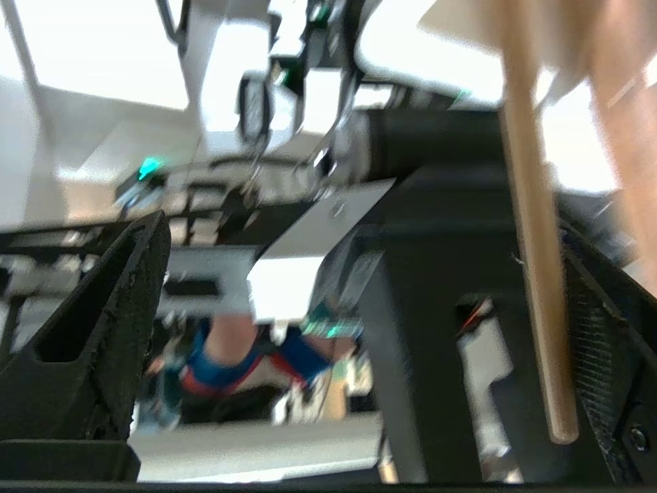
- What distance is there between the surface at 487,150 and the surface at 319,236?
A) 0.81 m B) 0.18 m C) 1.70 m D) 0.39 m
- B) 0.18 m
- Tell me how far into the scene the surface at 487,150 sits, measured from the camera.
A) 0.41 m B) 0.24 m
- A) 0.41 m
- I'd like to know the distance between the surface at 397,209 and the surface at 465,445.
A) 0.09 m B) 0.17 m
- B) 0.17 m
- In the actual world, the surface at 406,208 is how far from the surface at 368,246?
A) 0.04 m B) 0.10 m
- A) 0.04 m
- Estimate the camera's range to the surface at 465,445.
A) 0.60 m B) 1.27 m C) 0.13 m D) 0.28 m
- D) 0.28 m
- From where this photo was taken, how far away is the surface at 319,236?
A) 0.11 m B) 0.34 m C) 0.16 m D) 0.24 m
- B) 0.34 m
